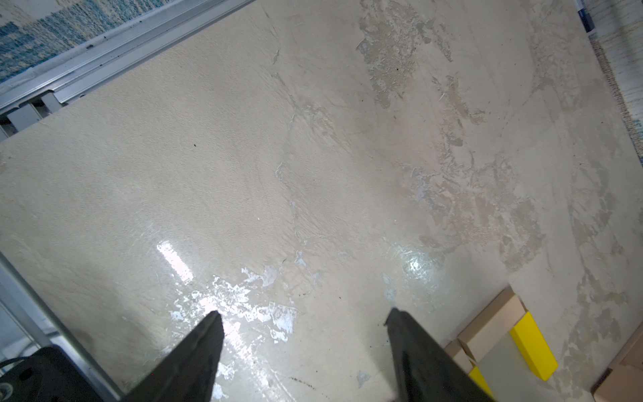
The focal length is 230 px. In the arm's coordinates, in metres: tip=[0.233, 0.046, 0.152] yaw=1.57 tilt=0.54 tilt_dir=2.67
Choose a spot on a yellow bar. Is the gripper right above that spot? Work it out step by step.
Yellow bar: at (527, 337)
Spot straight below the gripper: (278, 249)
Gap right in the image: about 0.312 m
Gap up in the image: about -0.118 m
Image right, in the arm's axes = (cos(yaw), sin(yaw)) = (cos(1.57), sin(1.57)) = (0.001, 1.000)
Image up, in the arm's axes = (-sin(yaw), cos(yaw)) = (-1.000, 0.001)
Move = gap right * image right + gap up * image up = 0.312 * (0.001, 1.000) + (-0.118) * (-1.000, 0.001) = (0.118, 0.312) m
New position = tip + move = (0.233, 0.046) + (0.118, 0.312) = (0.351, 0.358) m
Distance to move = sqrt(0.118^2 + 0.312^2) = 0.334 m
Lined up (within 0.02 m)? 0.334 >= 0.02, so no
